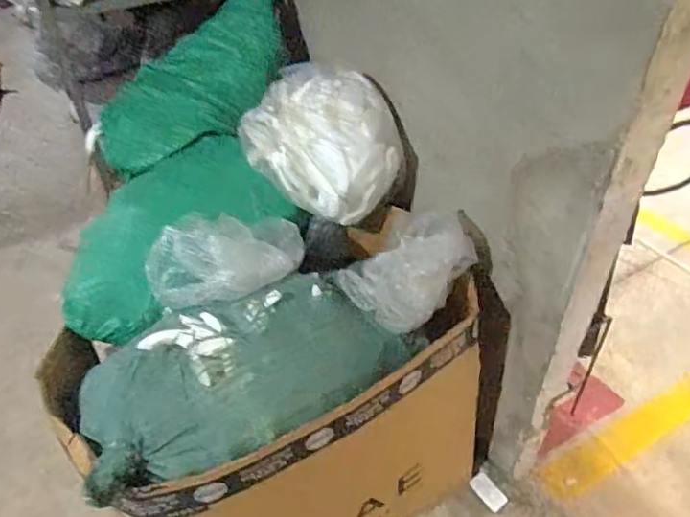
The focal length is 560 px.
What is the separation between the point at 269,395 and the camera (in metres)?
0.992

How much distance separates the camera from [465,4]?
1244mm

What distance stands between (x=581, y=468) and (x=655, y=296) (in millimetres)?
912

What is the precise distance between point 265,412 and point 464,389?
2.432 ft

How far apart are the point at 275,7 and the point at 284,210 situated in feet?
2.245

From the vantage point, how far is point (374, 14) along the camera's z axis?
4.697 feet

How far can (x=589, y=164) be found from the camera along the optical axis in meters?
0.925

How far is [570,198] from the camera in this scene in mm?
1000

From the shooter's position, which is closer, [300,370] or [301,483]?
[300,370]

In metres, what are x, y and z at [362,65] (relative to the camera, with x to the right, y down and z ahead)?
(0.046, -0.506, 1.473)

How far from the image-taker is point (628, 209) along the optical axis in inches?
38.73

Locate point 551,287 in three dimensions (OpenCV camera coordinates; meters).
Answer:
(0.416, 0.059, 1.143)

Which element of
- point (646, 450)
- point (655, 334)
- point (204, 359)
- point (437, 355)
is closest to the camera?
point (204, 359)

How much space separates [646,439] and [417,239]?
1.102 metres

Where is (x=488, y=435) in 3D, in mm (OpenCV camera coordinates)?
(386, 478, 1526)

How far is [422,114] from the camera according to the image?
1.394 metres

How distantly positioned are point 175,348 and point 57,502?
97.0 centimetres

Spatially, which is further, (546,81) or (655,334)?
(655,334)

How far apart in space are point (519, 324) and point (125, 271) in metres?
0.896

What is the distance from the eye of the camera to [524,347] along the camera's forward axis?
1.285 meters

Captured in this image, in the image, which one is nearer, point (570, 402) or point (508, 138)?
point (508, 138)

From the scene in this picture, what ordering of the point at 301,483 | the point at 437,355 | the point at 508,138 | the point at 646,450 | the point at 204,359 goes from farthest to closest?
the point at 646,450, the point at 301,483, the point at 508,138, the point at 437,355, the point at 204,359

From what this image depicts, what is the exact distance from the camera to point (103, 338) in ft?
3.980
